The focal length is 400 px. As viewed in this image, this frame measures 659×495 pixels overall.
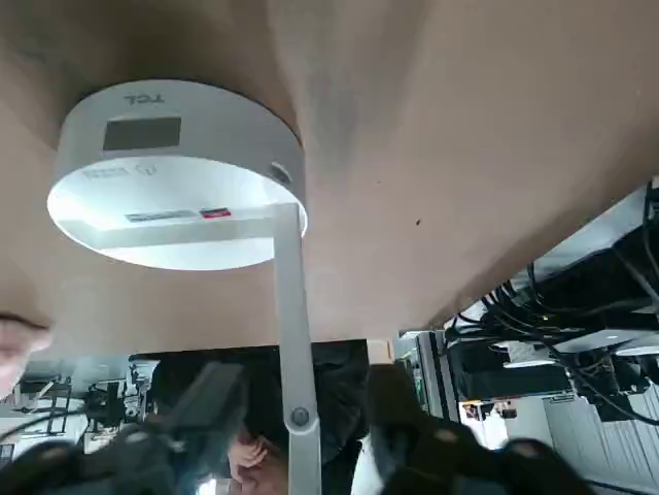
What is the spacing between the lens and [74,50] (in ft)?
0.463

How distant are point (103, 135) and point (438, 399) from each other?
0.633 meters

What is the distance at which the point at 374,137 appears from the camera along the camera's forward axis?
0.659 ft

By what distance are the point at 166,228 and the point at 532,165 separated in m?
0.214

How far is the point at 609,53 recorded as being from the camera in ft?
0.537

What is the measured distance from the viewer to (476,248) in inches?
13.83

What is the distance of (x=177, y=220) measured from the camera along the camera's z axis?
208 millimetres

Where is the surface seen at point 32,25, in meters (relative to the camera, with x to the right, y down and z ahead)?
(-0.100, -0.075, 0.132)

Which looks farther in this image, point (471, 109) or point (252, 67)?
point (471, 109)

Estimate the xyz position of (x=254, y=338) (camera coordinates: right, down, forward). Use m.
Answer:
(-0.121, 0.135, 0.619)

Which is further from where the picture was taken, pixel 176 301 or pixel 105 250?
pixel 176 301

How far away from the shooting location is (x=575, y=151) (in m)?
0.227

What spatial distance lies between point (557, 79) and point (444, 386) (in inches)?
22.34

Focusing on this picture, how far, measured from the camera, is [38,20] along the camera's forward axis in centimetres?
13.1

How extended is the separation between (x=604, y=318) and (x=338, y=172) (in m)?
0.374

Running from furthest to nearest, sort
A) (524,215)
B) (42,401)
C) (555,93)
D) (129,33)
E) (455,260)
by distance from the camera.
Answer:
(42,401)
(455,260)
(524,215)
(555,93)
(129,33)

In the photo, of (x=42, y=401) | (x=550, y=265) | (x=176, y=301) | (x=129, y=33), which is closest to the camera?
(x=129, y=33)

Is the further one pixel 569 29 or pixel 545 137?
pixel 545 137

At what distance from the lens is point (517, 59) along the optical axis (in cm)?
16.2

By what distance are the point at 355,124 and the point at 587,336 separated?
0.425 meters

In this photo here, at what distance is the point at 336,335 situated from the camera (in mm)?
650

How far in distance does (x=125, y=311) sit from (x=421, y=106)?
0.391 m

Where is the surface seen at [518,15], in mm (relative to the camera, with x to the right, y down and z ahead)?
(68, -86, 145)
